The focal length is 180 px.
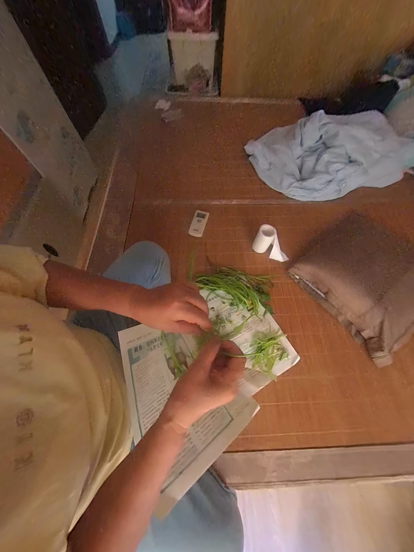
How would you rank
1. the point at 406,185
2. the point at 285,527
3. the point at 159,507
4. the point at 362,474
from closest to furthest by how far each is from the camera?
the point at 159,507 → the point at 362,474 → the point at 285,527 → the point at 406,185

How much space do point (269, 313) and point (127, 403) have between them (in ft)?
1.458

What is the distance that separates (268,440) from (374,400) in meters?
0.323

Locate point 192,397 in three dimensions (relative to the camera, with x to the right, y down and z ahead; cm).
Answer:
(-1.9, 16.1, 23.3)

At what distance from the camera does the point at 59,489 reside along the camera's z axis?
6.99 inches

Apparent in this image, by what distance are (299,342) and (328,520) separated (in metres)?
0.938

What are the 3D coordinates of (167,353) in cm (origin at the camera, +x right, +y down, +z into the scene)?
(-10.6, 20.8, 47.2)

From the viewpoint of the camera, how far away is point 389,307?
52.2 centimetres

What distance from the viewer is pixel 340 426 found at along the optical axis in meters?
0.459

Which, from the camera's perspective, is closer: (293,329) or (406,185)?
(293,329)

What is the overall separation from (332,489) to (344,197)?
1411mm

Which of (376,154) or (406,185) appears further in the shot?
(406,185)

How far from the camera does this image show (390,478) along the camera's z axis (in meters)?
0.421

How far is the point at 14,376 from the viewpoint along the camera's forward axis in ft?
0.624

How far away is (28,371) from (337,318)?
741 mm

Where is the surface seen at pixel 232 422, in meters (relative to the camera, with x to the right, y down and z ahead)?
(0.057, 0.333, 0.400)

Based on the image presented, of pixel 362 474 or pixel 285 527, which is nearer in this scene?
pixel 362 474

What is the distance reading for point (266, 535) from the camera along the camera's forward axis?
760mm

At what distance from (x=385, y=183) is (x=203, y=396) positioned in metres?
1.309

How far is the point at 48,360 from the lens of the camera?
0.720 feet

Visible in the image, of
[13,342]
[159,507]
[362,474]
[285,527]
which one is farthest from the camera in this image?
[285,527]

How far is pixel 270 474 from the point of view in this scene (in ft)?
1.355

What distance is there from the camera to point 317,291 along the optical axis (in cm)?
61.0
